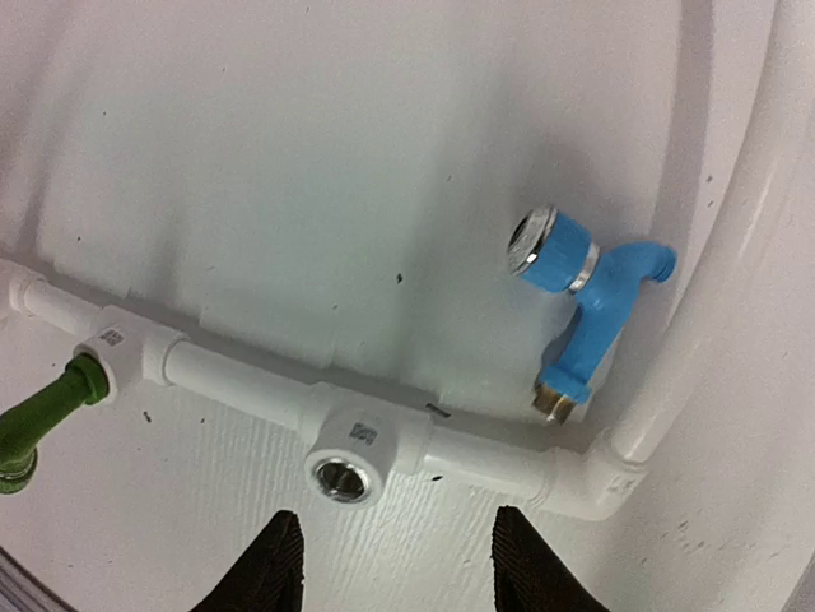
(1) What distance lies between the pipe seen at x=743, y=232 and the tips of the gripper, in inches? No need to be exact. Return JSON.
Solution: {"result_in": 6}
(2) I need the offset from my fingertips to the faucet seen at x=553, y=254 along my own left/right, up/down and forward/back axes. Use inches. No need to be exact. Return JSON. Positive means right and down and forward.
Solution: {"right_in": 3, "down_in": -1, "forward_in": 4}
